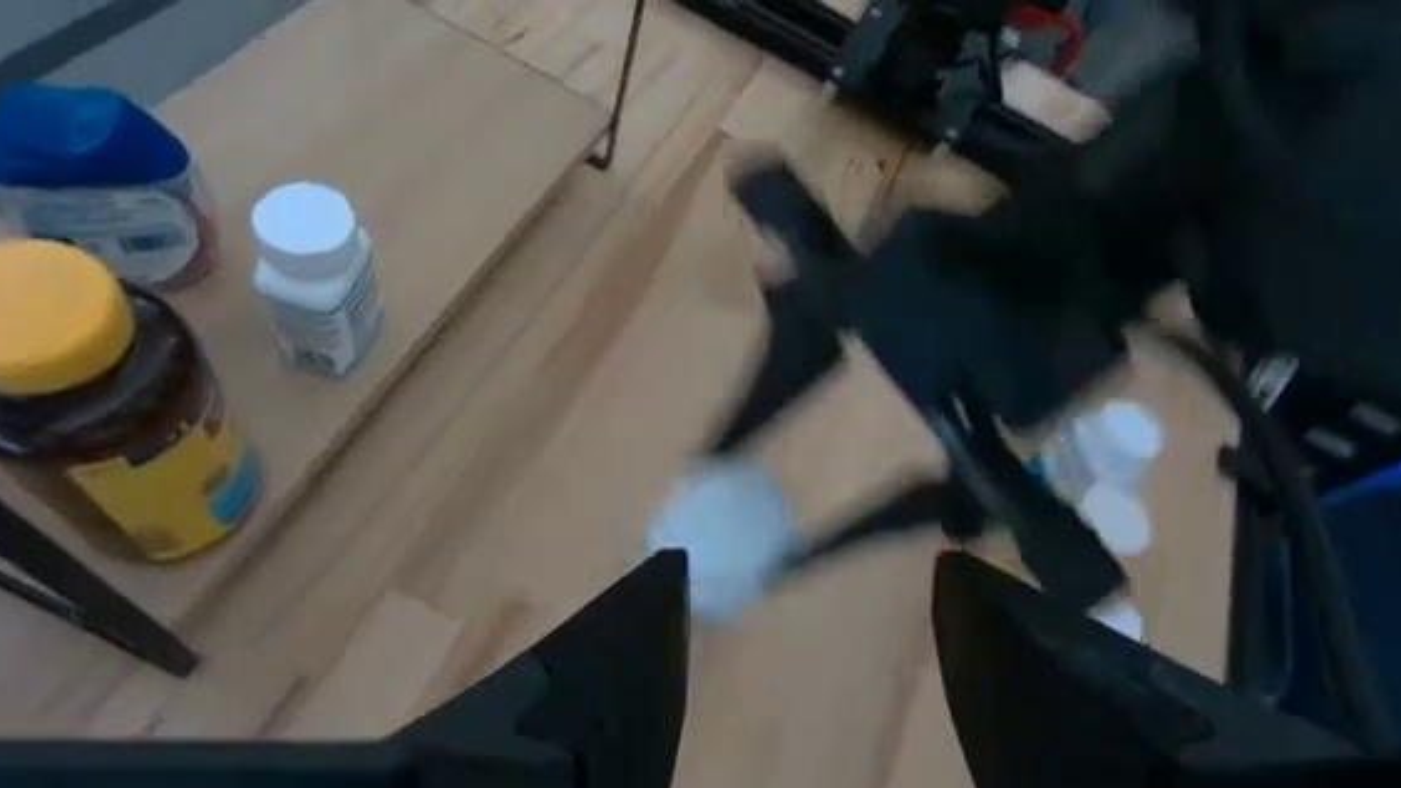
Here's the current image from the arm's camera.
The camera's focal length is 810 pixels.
The true length of the small white bottle at (314, 277), not its pixel size, is 9.0 cm.
From the viewpoint of this photo, the yellow cap at (38, 309) is 23.5 cm away.
